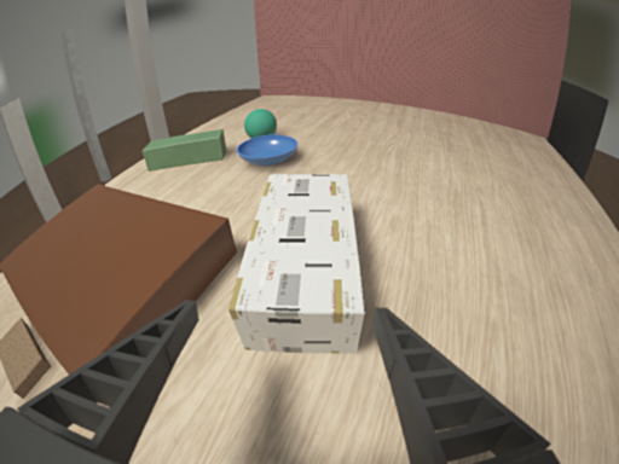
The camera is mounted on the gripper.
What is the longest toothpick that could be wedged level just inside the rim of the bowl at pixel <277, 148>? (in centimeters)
8.4 centimeters
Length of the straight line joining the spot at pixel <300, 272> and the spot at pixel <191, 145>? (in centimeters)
32.4 centimeters
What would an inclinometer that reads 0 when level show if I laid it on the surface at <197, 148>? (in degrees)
89°
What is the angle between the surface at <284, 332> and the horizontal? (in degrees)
90°
